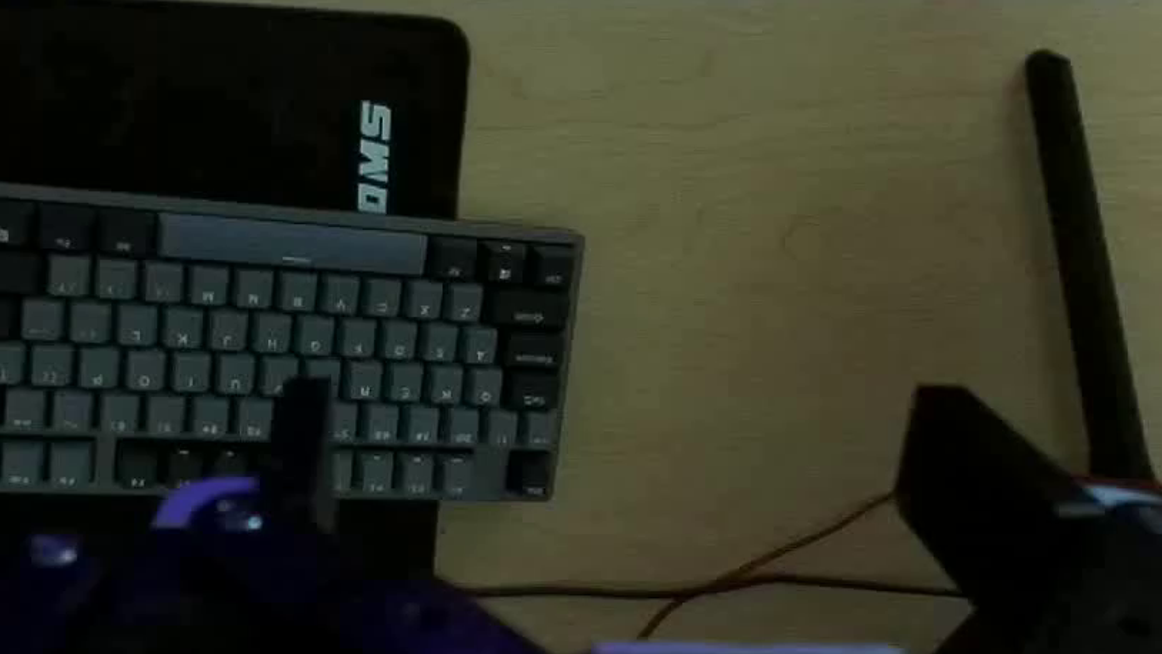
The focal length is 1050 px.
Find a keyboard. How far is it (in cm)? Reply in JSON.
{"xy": [3, 339], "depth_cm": 42.8}
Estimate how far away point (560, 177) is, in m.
0.502
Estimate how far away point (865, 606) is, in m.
0.609
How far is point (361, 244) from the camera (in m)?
0.459
